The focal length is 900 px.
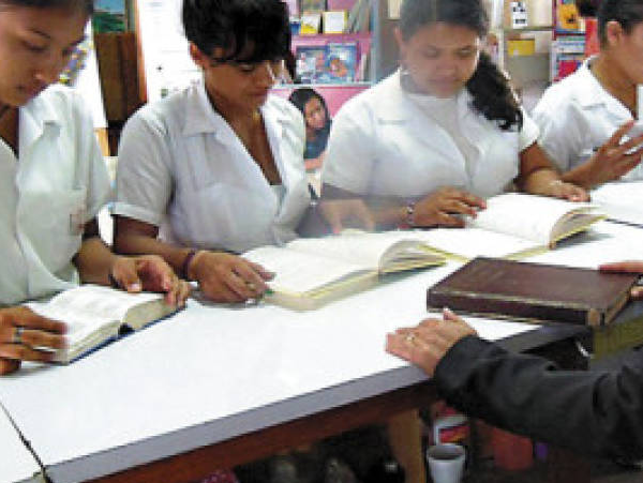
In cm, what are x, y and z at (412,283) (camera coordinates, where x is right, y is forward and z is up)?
(16, 164, -7)

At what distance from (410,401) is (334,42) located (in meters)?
5.28

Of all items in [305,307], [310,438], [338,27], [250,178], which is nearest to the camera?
[310,438]

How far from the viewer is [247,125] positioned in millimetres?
2022

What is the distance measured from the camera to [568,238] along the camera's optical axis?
6.11 feet

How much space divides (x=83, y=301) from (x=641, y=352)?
882 millimetres

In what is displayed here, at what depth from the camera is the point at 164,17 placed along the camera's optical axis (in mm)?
5969

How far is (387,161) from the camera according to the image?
2183mm

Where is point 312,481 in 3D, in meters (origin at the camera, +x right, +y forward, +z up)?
(-0.02, 2.47, -0.63)

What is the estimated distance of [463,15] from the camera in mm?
2043

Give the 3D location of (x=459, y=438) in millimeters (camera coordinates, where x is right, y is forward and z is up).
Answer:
(417, 2759, -588)

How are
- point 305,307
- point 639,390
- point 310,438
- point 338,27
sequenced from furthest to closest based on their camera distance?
point 338,27 > point 305,307 > point 310,438 > point 639,390

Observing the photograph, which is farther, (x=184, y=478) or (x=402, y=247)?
(x=402, y=247)

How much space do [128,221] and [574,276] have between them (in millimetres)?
898

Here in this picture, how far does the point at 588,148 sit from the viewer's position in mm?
2470

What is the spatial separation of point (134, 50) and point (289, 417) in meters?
7.18

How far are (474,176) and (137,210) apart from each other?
85 centimetres

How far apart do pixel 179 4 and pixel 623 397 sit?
125 centimetres

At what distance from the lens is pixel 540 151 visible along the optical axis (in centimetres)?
235

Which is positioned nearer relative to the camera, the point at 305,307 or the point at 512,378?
the point at 512,378

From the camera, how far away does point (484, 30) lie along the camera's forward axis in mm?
2119

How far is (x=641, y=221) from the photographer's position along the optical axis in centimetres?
197

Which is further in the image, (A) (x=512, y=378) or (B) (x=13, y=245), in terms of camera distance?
(B) (x=13, y=245)
